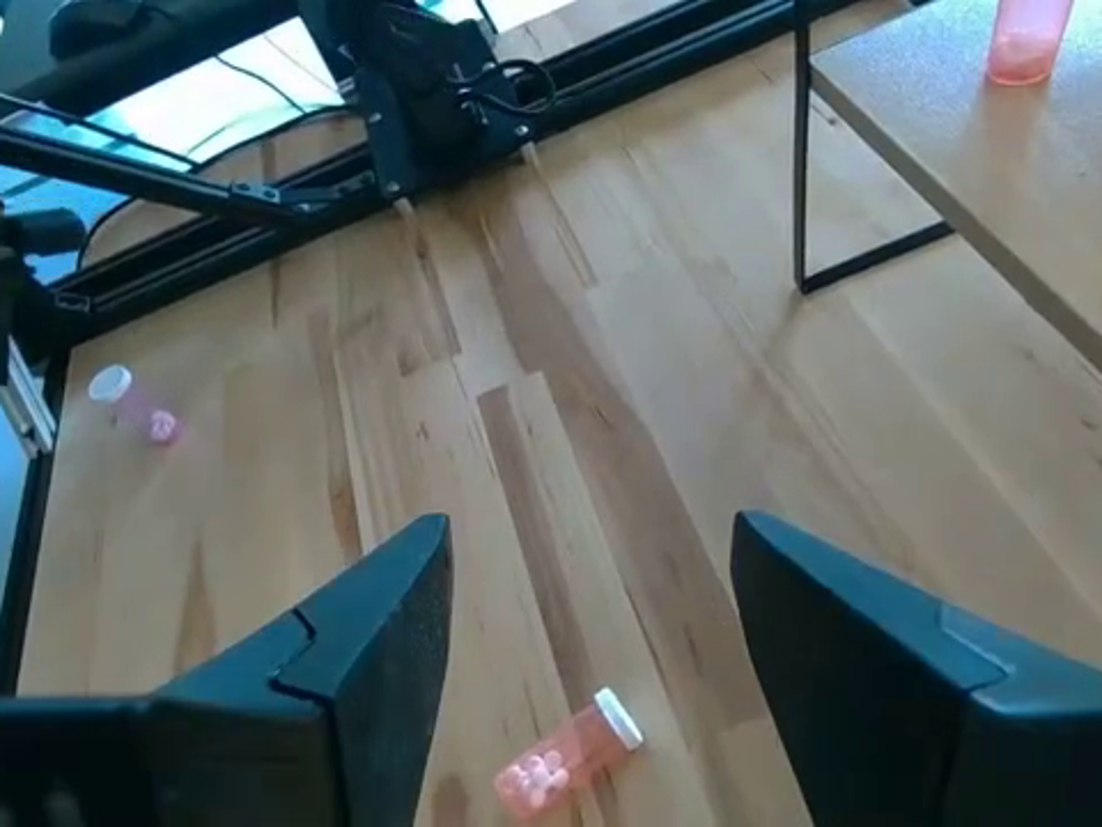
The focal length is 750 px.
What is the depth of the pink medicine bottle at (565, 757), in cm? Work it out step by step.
Physical size: about 2.5 cm
Edge pixels: (549, 737), (587, 783)
Apparent size = sqrt((587 - 549)^2 + (783 - 737)^2) = 60 px
Distance = focal length * physical size / apparent size = 750 * 2.5 / 60 = 31.2 cm
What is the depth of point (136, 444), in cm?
52.0
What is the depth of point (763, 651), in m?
0.096
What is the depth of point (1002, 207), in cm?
24.8
